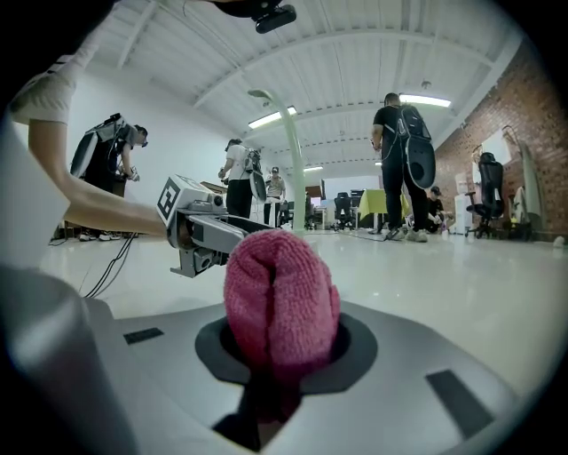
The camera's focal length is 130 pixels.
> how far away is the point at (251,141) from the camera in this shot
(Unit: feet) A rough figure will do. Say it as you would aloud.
thirteen feet
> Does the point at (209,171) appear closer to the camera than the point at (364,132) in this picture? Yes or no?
yes
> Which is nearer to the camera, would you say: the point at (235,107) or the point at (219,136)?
the point at (235,107)
